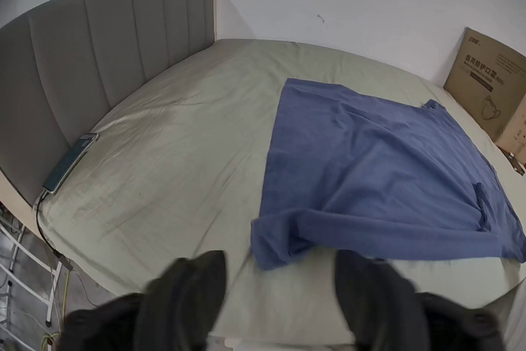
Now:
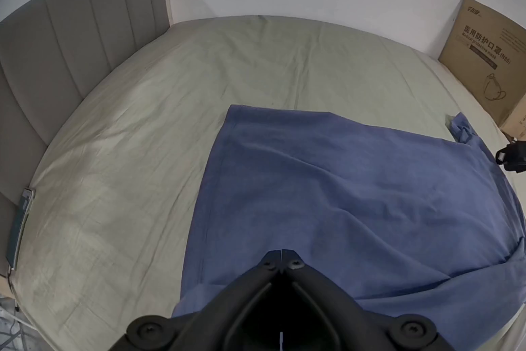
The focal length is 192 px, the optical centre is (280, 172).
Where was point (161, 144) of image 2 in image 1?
[237, 113]
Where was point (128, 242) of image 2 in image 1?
[213, 162]
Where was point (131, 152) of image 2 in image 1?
[212, 114]
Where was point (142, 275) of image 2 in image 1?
[224, 181]
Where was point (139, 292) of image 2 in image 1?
[220, 191]
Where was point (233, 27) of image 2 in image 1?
[274, 49]
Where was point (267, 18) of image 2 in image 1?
[299, 45]
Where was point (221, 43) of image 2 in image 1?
[267, 60]
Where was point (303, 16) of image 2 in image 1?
[328, 45]
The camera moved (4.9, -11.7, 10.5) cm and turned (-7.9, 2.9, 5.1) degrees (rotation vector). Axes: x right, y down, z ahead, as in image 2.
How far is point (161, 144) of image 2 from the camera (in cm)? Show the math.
Match in image 1: (237, 113)
Lens distortion: too large to triangulate
Estimated depth ≈ 23.0 cm
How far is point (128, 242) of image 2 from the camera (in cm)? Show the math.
Match in image 1: (213, 162)
Lens distortion: too large to triangulate
Estimated depth ≈ 15.5 cm
